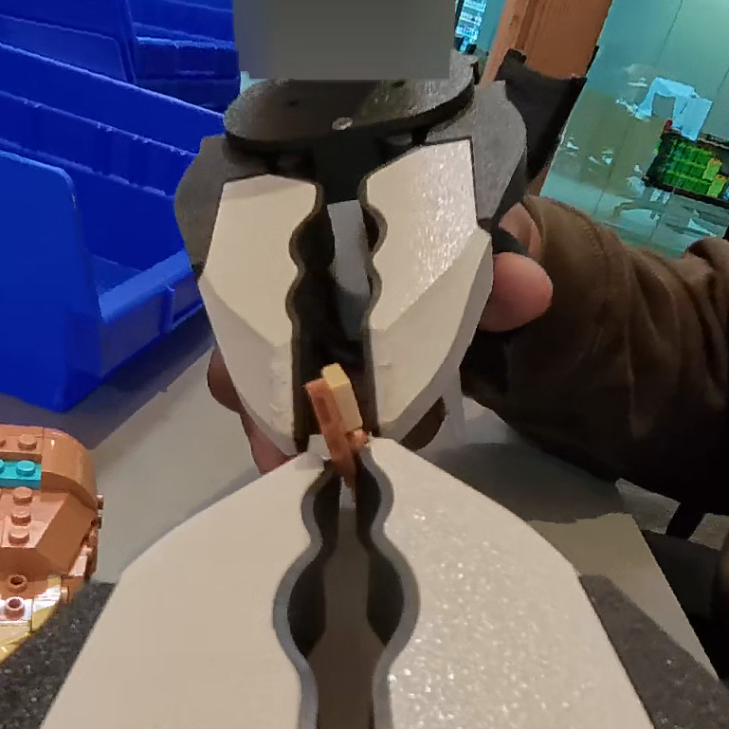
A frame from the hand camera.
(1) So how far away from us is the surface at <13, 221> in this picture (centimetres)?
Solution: ~28.6 centimetres
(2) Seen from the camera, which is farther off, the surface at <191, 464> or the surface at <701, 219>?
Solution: the surface at <701, 219>
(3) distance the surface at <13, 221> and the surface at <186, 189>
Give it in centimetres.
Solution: ~9.9 centimetres
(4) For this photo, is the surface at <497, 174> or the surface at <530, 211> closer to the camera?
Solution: the surface at <497, 174>
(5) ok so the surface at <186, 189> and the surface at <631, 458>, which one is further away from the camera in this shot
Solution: the surface at <631, 458>
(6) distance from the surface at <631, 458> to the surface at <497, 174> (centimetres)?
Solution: ~21.8 centimetres
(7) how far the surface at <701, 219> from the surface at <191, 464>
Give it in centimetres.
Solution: ~446.7 centimetres
